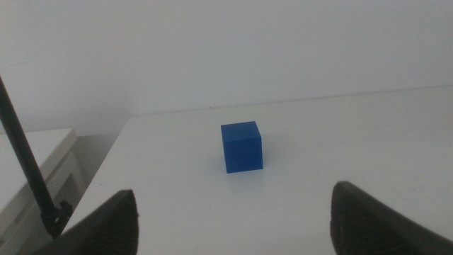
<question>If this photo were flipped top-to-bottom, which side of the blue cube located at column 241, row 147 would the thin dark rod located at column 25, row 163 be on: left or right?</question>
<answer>left</answer>
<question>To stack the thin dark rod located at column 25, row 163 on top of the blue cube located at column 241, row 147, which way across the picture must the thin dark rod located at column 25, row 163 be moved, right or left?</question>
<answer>right</answer>
